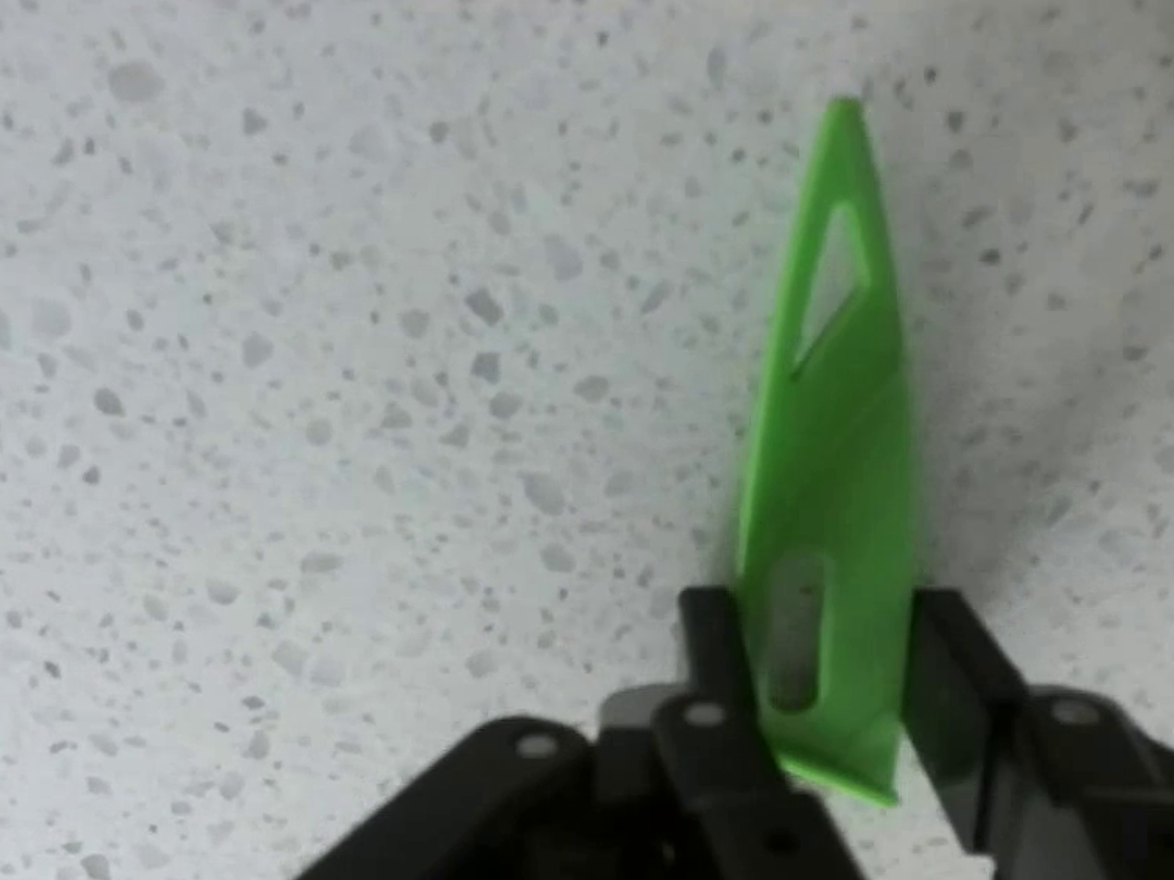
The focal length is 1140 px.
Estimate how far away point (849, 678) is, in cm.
16.9
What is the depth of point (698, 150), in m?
0.146
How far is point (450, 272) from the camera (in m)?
0.150
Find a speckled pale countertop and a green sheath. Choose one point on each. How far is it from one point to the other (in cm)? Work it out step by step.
Speckled pale countertop: pixel (305, 456), depth ≈ 15.9 cm
Green sheath: pixel (859, 456), depth ≈ 15.6 cm
Gap across the image ≈ 7.7 cm
Depth gap = 15.9 − 15.6 = 0.3 cm
Total distance = √(gap across the image² + depth gap²) = √(7.7² + 0.3²) = 7.7 cm
